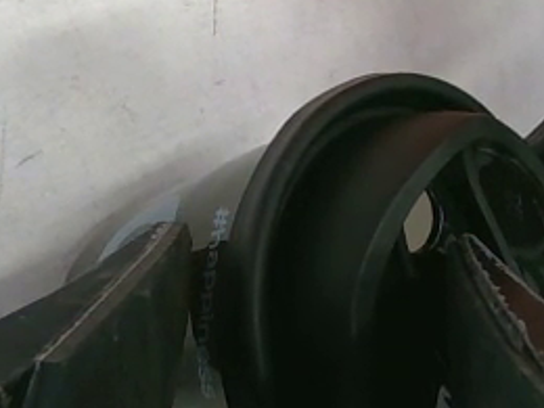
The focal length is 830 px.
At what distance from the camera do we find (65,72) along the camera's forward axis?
22.0 cm

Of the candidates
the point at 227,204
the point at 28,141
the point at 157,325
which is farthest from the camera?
the point at 28,141

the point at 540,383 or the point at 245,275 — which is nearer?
the point at 540,383

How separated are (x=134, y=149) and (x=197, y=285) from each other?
9.1 cm

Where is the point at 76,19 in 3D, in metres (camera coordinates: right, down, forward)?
(-0.053, -0.050, 0.224)

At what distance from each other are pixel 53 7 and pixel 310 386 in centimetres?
13.5

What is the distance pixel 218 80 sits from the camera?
0.834ft

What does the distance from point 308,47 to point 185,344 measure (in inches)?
6.17

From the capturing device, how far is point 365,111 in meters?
0.152

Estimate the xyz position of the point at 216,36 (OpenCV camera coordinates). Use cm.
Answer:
(-1.7, -5.2, 25.6)

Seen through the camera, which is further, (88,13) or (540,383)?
(88,13)

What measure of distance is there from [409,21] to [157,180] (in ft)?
0.466

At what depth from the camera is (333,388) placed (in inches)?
5.15

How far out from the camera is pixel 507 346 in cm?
9.0

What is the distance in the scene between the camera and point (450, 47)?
34.3 centimetres

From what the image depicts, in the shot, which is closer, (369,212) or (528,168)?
(369,212)

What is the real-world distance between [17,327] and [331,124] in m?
0.068

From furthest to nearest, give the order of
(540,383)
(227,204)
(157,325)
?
(227,204) > (157,325) > (540,383)

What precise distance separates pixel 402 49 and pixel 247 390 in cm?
21.5

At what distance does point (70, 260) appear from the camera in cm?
21.3

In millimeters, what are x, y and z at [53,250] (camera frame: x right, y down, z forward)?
(-54, 11, 211)

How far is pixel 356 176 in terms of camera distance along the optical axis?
0.139m

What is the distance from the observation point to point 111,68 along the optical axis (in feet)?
0.752
